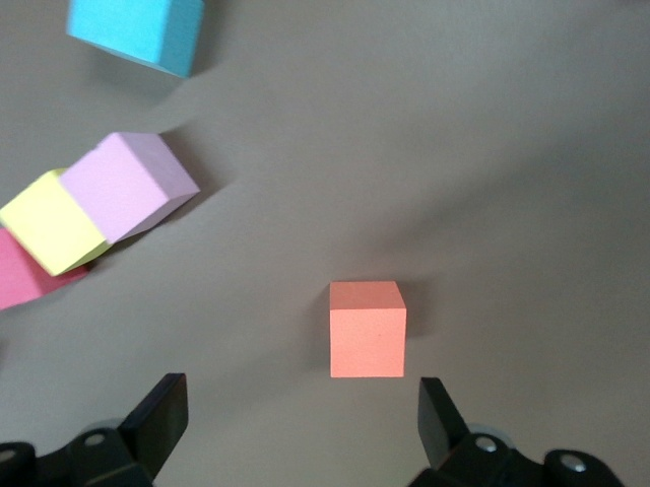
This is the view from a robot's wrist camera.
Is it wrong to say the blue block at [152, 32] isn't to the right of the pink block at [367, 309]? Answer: no
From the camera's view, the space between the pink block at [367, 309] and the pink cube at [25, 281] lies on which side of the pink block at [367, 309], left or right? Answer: left
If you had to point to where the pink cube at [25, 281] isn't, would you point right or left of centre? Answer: right
